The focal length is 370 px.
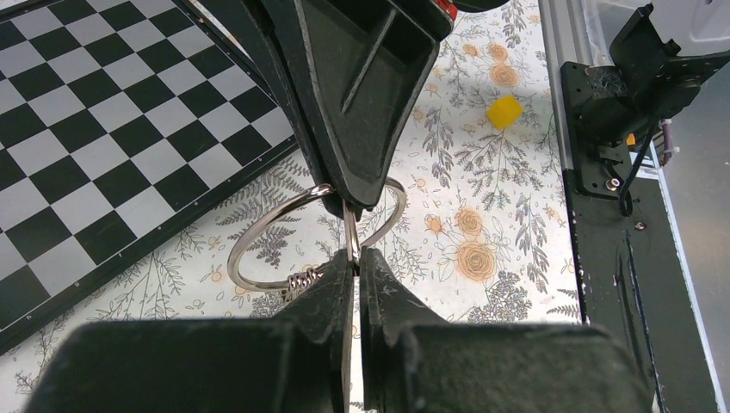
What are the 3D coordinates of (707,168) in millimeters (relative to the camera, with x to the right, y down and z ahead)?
(430, -53, 463)

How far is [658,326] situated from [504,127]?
0.856 ft

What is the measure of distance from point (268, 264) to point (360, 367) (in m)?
0.24

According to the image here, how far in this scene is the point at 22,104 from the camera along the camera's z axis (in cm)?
33.9

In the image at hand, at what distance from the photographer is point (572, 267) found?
38.0cm

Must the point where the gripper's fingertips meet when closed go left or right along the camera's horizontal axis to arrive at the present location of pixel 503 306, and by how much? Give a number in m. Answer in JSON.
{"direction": "right", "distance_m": 0.132}

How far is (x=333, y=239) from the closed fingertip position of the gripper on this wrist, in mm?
208

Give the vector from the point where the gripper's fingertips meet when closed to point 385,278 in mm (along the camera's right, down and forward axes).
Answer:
(7, 0, -44)

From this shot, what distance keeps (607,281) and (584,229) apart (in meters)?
0.06

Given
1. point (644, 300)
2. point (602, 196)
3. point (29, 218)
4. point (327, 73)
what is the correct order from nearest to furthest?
point (327, 73)
point (29, 218)
point (644, 300)
point (602, 196)

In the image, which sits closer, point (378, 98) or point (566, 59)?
point (378, 98)

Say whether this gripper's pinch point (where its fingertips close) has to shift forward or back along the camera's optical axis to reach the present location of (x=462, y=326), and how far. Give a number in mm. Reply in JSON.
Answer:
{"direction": "back", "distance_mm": 116}

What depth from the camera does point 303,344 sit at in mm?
40

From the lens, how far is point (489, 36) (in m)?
0.51

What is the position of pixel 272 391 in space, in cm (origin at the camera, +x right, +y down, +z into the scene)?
(-0.8, 1.5, 3.1)

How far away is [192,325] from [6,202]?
390mm

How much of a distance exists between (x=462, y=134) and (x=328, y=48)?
0.32m

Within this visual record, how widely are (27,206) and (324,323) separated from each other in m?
0.36

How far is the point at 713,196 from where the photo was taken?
1.459 ft

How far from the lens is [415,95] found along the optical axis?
0.487ft

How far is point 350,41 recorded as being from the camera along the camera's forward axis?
14.3 centimetres

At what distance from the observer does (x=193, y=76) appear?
0.38 metres

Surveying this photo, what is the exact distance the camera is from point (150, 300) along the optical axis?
308mm

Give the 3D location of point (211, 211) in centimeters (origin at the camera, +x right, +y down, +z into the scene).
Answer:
(-14.6, 0.1, 34.7)

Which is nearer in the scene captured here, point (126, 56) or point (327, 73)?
point (327, 73)

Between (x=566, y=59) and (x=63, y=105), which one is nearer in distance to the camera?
(x=63, y=105)

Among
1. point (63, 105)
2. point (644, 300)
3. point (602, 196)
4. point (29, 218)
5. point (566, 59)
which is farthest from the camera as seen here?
point (566, 59)
